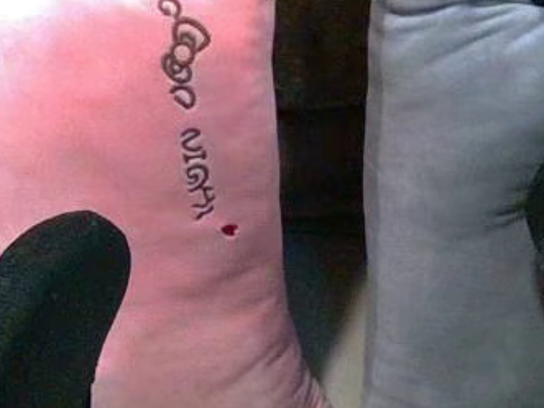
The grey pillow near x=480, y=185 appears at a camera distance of 40 cm.
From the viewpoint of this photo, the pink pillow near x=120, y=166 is 39 cm away.
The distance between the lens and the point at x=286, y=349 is 51 cm.
